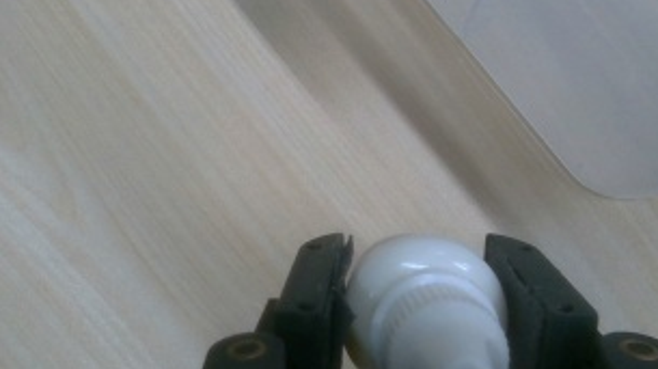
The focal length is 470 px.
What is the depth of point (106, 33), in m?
0.17
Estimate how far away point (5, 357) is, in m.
0.17
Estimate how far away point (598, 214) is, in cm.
17.8
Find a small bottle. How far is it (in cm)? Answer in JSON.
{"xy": [426, 344], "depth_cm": 7.1}
